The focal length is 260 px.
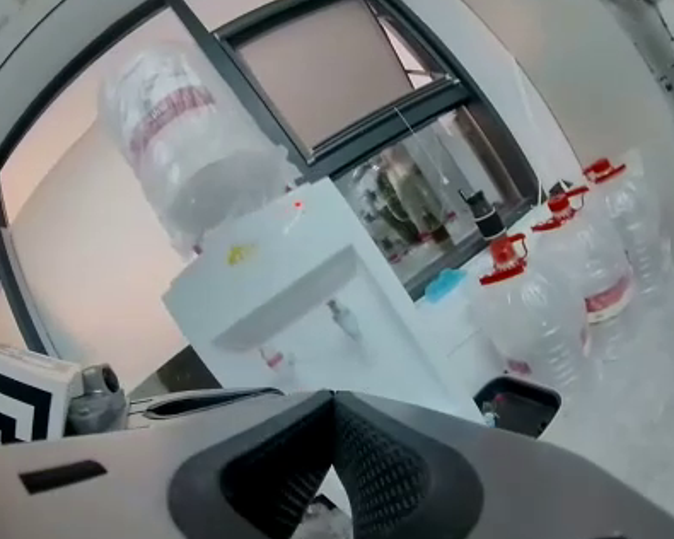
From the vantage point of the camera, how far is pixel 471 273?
91.7cm

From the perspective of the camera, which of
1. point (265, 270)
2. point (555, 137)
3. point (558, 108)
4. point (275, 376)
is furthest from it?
point (555, 137)

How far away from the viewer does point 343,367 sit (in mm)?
381

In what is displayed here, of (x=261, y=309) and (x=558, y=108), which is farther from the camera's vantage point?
(x=558, y=108)

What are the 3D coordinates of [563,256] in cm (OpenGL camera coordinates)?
(58.4, 3.4, -53.5)

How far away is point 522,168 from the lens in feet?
3.292

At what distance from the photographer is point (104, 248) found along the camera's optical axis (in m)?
0.988

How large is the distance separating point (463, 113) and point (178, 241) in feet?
4.500

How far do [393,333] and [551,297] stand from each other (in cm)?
43.8

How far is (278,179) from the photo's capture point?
1.490ft

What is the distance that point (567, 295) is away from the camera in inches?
19.80

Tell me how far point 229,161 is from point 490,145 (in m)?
1.258

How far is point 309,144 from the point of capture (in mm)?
1073

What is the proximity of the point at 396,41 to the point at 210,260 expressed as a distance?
1502 mm

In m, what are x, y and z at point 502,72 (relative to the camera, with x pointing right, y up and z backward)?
(0.678, 0.816, -0.798)

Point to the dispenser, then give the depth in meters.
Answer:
(292,285), 0.340 meters

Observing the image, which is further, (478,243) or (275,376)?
(478,243)

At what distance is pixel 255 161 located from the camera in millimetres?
412
